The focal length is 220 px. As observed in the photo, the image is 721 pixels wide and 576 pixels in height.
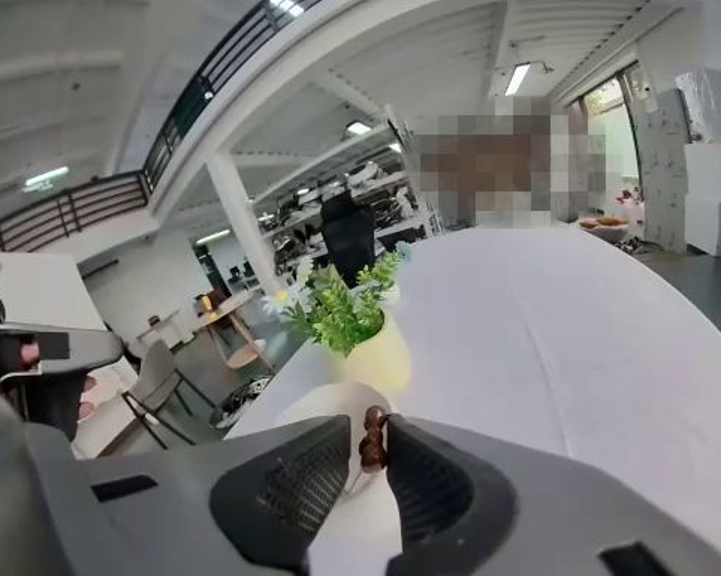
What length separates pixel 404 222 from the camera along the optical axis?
7.854 ft

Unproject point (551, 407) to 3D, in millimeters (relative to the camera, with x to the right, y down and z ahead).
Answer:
(229, 141, 199)

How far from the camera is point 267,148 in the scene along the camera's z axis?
4.048 meters

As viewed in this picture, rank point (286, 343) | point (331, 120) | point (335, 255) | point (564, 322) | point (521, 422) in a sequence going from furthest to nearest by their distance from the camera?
point (331, 120)
point (286, 343)
point (335, 255)
point (564, 322)
point (521, 422)

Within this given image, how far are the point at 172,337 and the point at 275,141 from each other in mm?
5560

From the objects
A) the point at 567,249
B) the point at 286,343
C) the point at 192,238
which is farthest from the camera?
the point at 192,238

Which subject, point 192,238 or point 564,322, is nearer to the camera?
point 564,322

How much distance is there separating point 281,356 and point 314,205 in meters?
1.901

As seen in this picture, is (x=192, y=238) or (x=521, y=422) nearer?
(x=521, y=422)

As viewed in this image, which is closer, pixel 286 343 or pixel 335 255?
pixel 335 255

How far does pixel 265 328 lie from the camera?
3.872 meters

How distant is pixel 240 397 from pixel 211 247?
7.007 meters

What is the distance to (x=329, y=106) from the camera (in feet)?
11.006

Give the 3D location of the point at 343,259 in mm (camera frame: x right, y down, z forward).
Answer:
(-152, -251, 1986)

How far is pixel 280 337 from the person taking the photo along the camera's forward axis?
127.66 inches

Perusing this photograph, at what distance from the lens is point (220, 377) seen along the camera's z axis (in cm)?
271.4

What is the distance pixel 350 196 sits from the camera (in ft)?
5.832

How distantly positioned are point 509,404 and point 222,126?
3802 mm

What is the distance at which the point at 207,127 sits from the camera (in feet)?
8.132

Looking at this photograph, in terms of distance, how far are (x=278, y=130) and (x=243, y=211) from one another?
181.2cm

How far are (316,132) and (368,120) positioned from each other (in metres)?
1.145

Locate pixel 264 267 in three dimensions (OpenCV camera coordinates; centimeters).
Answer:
(-145.8, -32.6, 328.7)

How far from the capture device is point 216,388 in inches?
96.78
